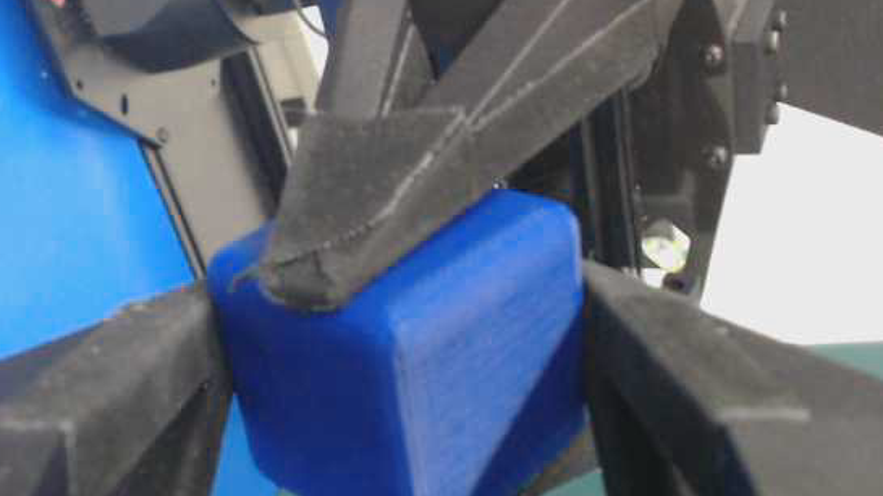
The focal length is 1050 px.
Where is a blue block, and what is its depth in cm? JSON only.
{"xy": [405, 409], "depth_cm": 12.7}
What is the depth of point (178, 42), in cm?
55.3
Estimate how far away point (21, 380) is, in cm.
10.4
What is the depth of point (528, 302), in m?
0.140
